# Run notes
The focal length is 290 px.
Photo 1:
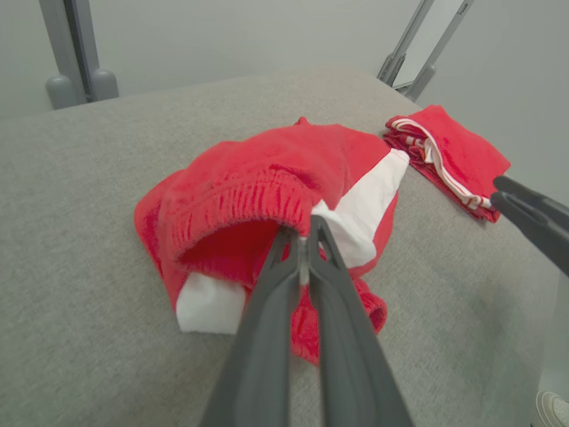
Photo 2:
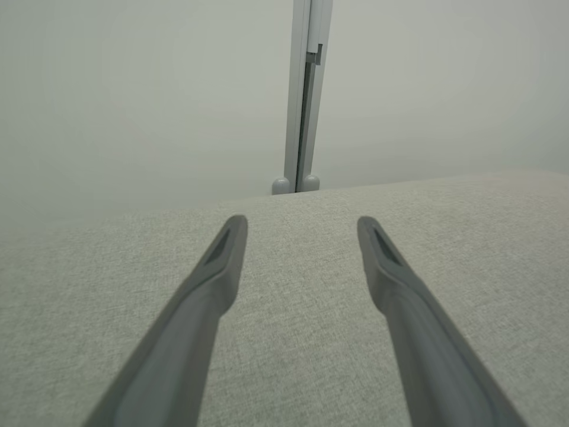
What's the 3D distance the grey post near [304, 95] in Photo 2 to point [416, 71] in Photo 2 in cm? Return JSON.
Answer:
{"result_cm": 24.6}
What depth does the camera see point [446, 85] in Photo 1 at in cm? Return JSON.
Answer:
{"result_cm": 87.6}
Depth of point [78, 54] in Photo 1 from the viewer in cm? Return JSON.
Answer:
{"result_cm": 49.8}
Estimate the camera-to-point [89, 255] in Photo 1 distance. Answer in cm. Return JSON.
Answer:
{"result_cm": 19.8}
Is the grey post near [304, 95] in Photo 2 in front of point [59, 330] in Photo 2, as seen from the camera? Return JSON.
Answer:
{"result": false}
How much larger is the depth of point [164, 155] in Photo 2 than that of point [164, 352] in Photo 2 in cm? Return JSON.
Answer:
{"result_cm": 47.2}
